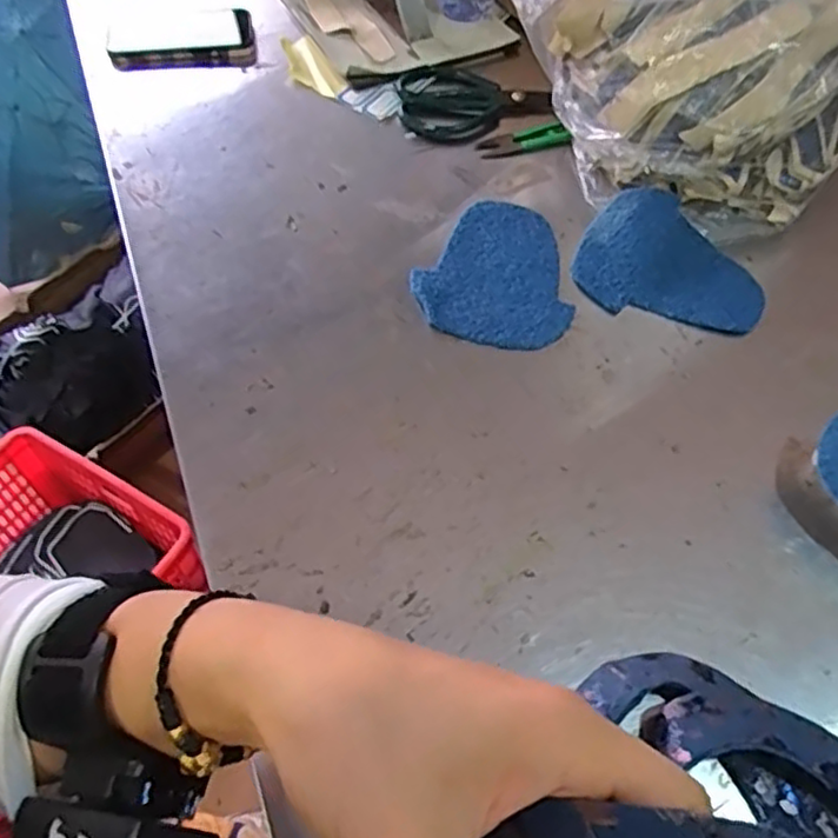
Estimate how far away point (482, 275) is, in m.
0.607
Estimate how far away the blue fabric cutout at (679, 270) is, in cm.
60.9
